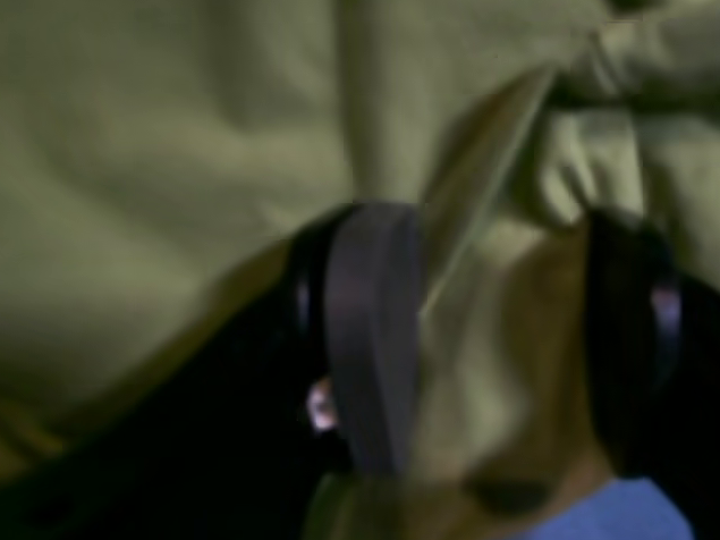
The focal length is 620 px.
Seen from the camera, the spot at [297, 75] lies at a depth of 10.5 centimetres.
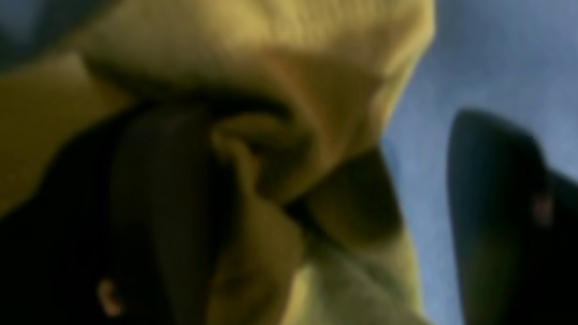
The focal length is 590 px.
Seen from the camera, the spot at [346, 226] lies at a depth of 10.8 centimetres.
